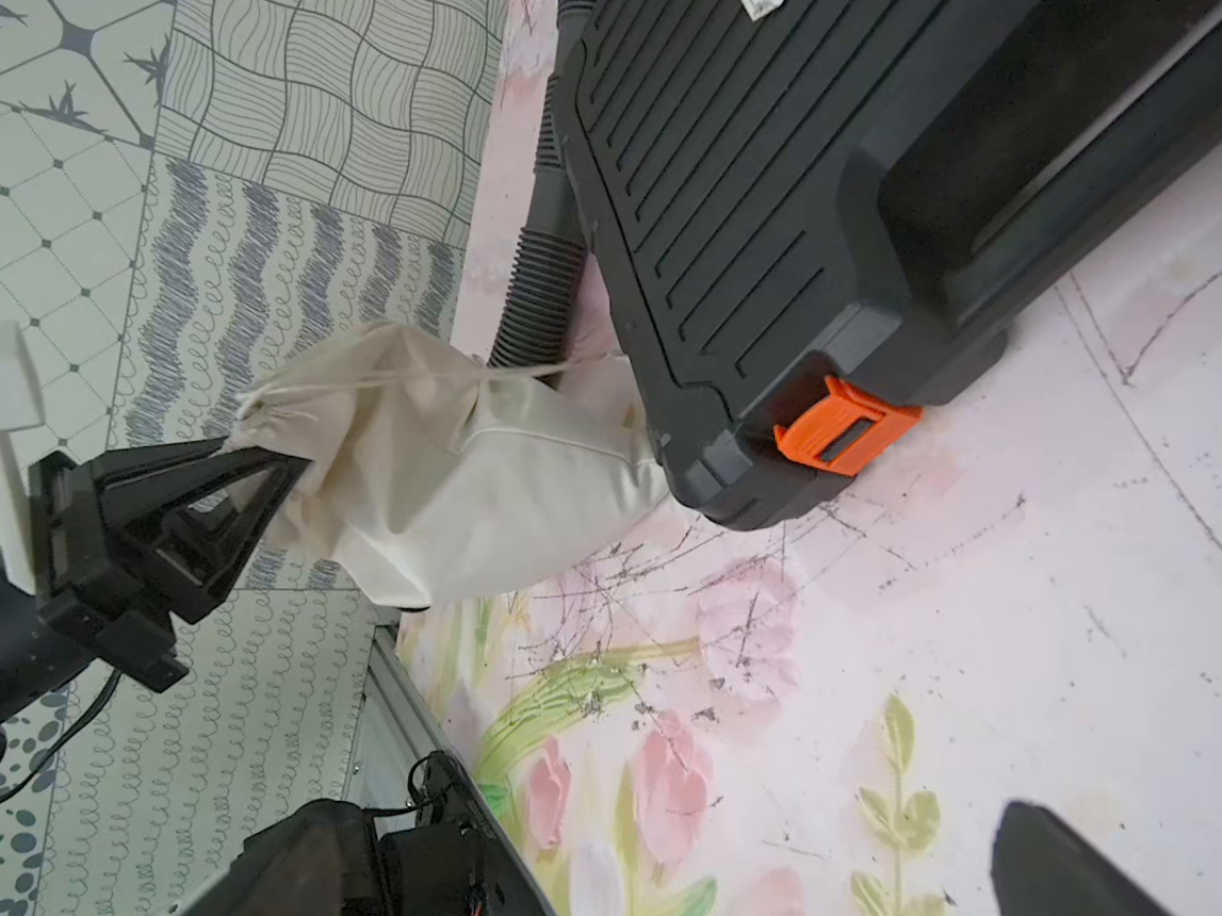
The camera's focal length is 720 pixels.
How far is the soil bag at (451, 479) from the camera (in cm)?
36.3
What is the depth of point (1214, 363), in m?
0.216
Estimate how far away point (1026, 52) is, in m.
0.209
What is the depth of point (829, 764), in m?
0.307
